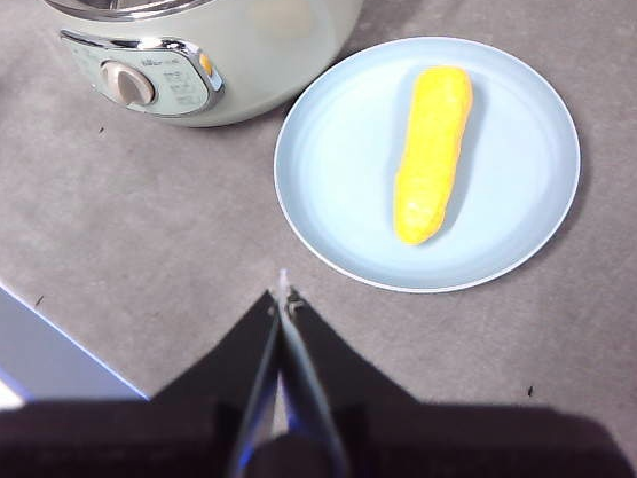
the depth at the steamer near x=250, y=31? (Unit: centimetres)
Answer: ~33.8 centimetres
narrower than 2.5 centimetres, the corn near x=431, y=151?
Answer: no
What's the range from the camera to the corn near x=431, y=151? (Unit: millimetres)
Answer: ~336 millimetres
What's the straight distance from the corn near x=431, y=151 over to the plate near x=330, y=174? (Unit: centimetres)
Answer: ~7.8 centimetres
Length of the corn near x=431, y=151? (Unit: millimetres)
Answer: ~129 millimetres
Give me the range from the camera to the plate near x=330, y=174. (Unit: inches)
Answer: ~15.1 inches
